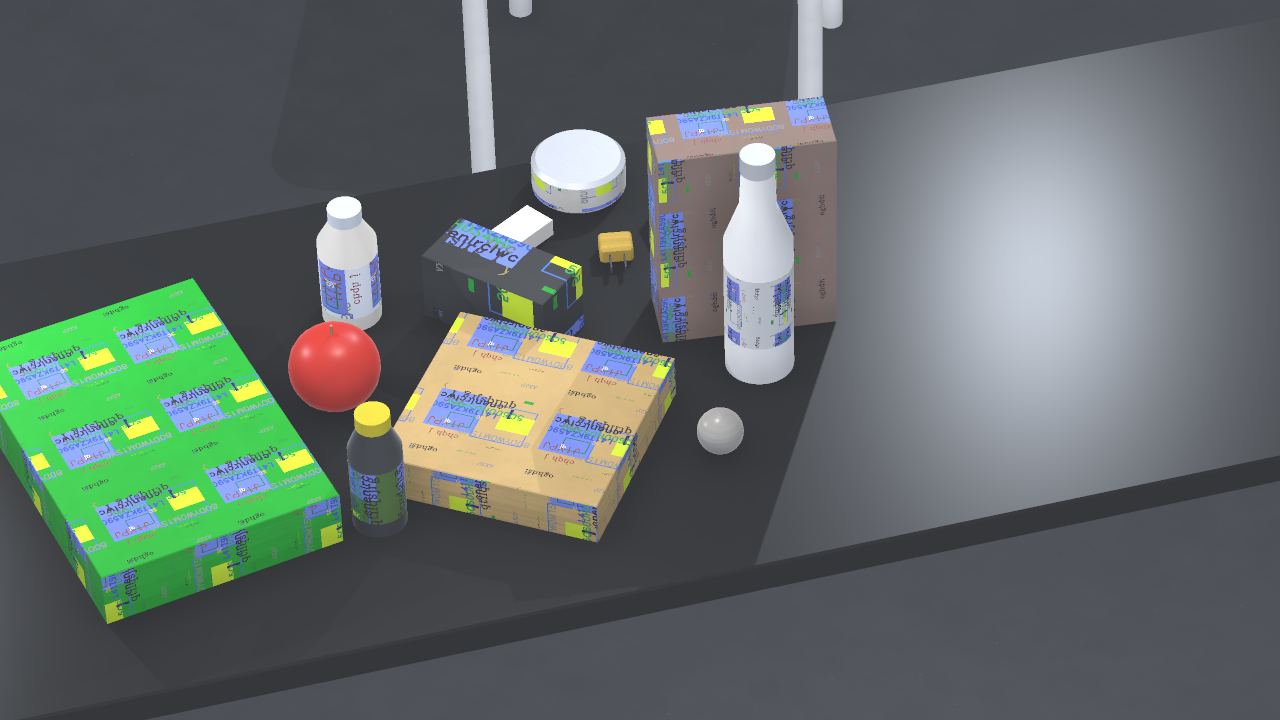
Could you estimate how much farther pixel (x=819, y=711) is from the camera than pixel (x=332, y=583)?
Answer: 1.12 m
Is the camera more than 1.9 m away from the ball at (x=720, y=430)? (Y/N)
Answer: Y
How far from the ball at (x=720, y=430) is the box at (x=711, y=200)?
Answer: 0.20 m
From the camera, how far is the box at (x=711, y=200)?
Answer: 4.35 m
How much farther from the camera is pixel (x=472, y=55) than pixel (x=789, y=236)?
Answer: 1.49 m
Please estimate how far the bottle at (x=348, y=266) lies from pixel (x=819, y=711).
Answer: 1.12 m
